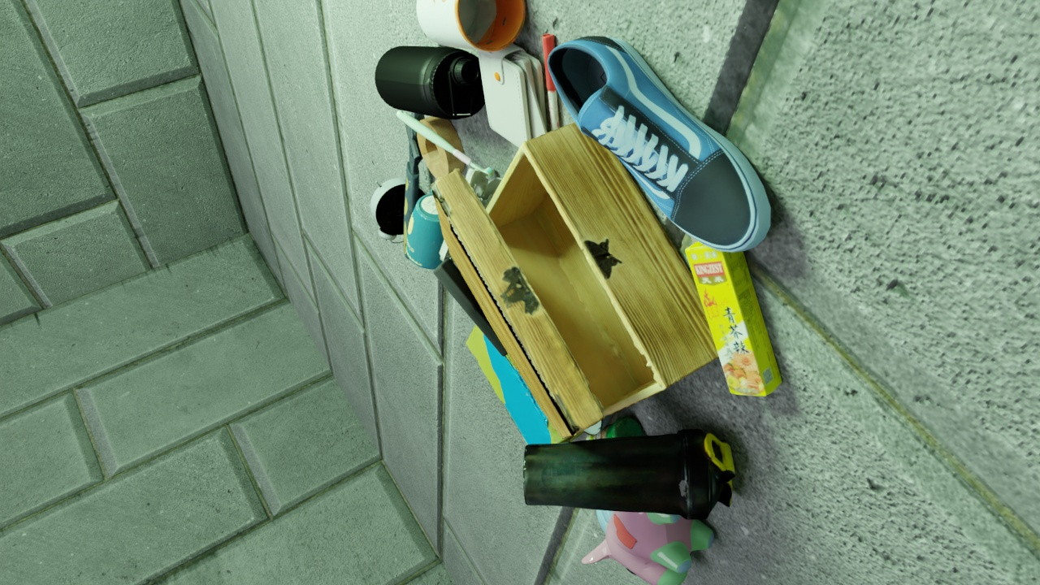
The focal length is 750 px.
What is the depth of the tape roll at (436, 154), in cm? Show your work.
Opposite edges: (425, 117), (445, 175)
True size across the view: about 9.1 cm
Size in pixels = sqrt((445 - 425)^2 + (175 - 117)^2) = 61 px
Distance from the camera = focal length * true size / size in pixels = 750 * 9.1 / 61 = 111.9 cm
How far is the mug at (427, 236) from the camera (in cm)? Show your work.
Opposite edges: (419, 198), (435, 269)
True size across the view: about 11.6 cm
Size in pixels = sqrt((435 - 419)^2 + (269 - 198)^2) = 73 px
Distance from the camera = focal length * true size / size in pixels = 750 * 11.6 / 73 = 119.2 cm
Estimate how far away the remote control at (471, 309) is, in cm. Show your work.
Opposite edges: (443, 261), (501, 355)
True size across the view: about 13.6 cm
Size in pixels = sqrt((501 - 443)^2 + (355 - 261)^2) = 110 px
Distance from the camera = focal length * true size / size in pixels = 750 * 13.6 / 110 = 92.7 cm
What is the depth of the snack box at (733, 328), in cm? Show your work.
Opposite edges: (711, 247), (760, 396)
True size across the view: about 14.1 cm
Size in pixels = sqrt((760 - 711)^2 + (396 - 247)^2) = 157 px
Distance from the camera = focal length * true size / size in pixels = 750 * 14.1 / 157 = 67.4 cm
